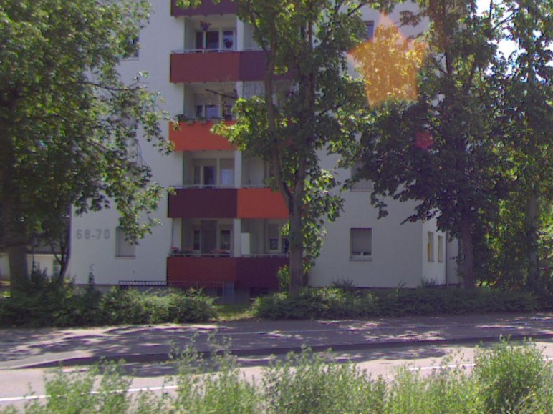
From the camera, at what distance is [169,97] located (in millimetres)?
31021

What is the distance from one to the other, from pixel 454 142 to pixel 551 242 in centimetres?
4193

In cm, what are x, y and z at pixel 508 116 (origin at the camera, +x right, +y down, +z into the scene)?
(664, -256, 1961)

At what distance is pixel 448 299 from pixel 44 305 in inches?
410

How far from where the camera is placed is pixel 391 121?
19.4m

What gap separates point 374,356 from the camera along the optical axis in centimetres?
1153

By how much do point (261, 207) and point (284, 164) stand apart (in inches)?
371

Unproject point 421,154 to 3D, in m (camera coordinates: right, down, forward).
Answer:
(4.21, -1.49, 20.24)

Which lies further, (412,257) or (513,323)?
(412,257)

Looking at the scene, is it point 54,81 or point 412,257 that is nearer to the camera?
point 54,81

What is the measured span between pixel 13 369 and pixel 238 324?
18.9ft

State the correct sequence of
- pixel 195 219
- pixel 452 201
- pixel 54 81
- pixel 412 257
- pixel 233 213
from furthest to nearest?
pixel 195 219 → pixel 233 213 → pixel 412 257 → pixel 452 201 → pixel 54 81

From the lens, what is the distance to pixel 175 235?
30.5 meters

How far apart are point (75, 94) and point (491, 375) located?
1586cm

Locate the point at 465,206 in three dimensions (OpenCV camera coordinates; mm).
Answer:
(5619, -40, 20477)

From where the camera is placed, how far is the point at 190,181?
30.2m

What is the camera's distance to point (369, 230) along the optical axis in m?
27.8

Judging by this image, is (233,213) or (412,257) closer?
(412,257)

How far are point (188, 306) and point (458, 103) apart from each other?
8968 mm

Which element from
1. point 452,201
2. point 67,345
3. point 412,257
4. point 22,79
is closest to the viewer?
point 67,345

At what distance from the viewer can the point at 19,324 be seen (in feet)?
54.3

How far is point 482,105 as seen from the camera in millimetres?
22123

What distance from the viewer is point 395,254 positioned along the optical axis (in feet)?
89.8
